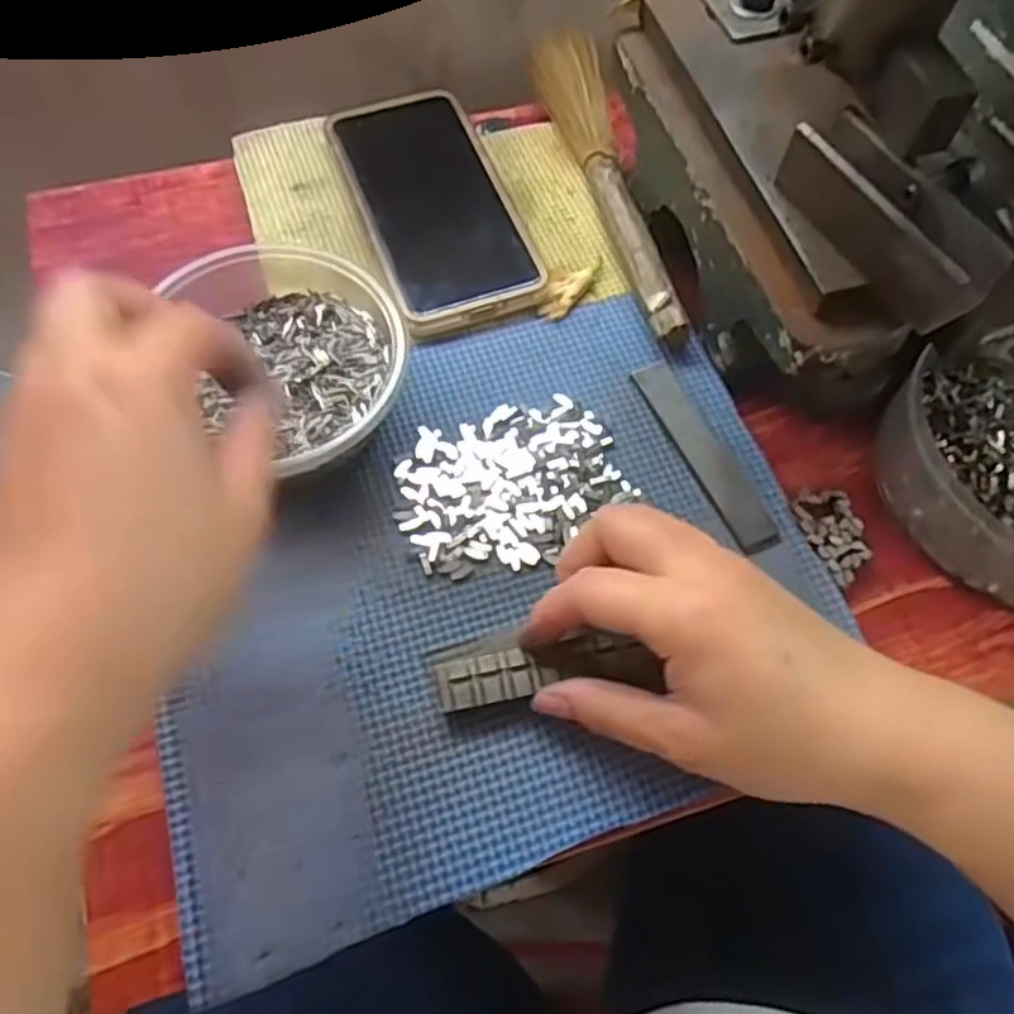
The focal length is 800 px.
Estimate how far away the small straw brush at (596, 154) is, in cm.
42.8
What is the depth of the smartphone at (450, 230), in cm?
40.8
